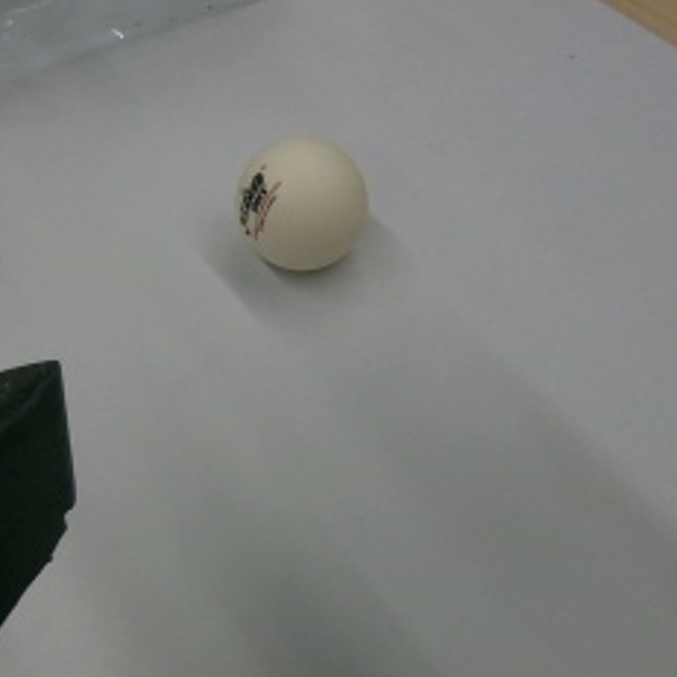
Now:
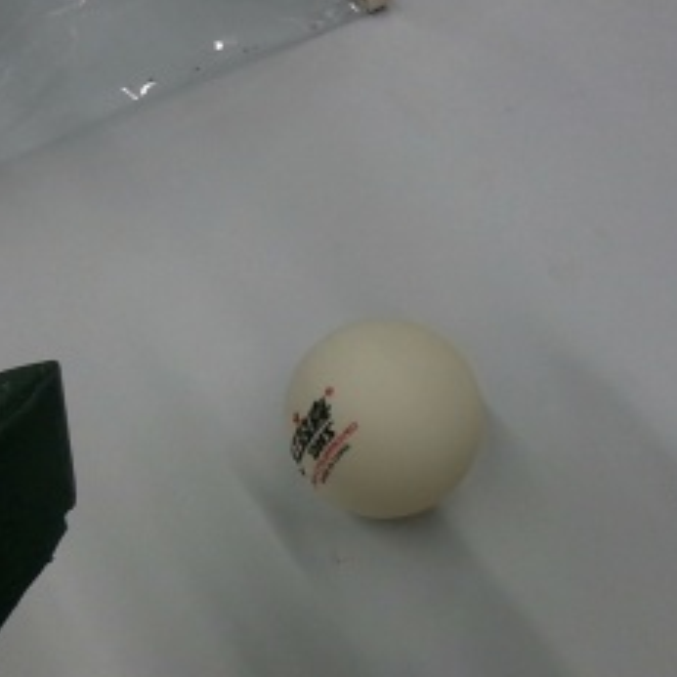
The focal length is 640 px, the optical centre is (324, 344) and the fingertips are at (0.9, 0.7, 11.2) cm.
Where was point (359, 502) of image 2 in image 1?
[284, 244]
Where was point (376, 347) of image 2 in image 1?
[295, 144]
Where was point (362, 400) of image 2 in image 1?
[285, 169]
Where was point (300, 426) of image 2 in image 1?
[245, 194]
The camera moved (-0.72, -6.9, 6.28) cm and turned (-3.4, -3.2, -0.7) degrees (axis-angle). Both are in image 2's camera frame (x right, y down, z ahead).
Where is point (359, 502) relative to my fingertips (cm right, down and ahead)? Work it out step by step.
Match in image 1: (284, 244)
Lens distortion: small
With the camera's turn undone = (284, 244) rotated by (3.4, 3.2, 0.7) degrees = (321, 205)
Parallax in y = 205 - 502 = -297 px
Pixels from centre = 205 - 344 = -139 px
Depth = (focal length × move down - pixels from centre × move ahead) / parallax = (640 × (-6.9) - (-139) × 6.28) / (-297) = (-4416 - (-872.92)) / (-297) = -3543.08 / (-297) = 11.9 cm
Right of the camera = (x - centre x) × depth / focal length = (359 - 324) × 11.9 / 640 = 0.7 cm
Down from the camera = (y - centre y) × depth / focal length = (502 - 344) × 11.9 / 640 = 2.9 cm
Offset = (right, down, depth) - fingertips = (0.7, 2.9, 11.9) - (0.9, 0.7, 11.2) = (-0.2, 2.2, 0.7) cm
Between the fingers? no
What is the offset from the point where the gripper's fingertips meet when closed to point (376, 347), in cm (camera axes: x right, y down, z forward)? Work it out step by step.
Match in image 1: (295, 144)
Lens distortion: small
With the camera's turn undone = (295, 144) rotated by (3.4, 3.2, 0.7) degrees = (333, 102)
Parallax in y = 102 - 347 = -245 px
Pixels from centre = 102 - 344 = -242 px
Depth = (focal length × move down - pixels from centre × move ahead) / parallax = (640 × (-6.9) - (-242) × 6.28) / (-245) = (-4416 - (-1519.76)) / (-245) = -2896.24 / (-245) = 11.8 cm
Right of the camera = (x - centre x) × depth / focal length = (376 - 324) × 11.8 / 640 = 1.0 cm
Down from the camera = (y - centre y) × depth / focal length = (347 - 344) × 11.8 / 640 = 0.1 cm
Offset = (right, down, depth) - fingertips = (1.0, 0.1, 11.8) - (0.9, 0.7, 11.2) = (0.1, -0.6, 0.6) cm
Between the fingers? maybe
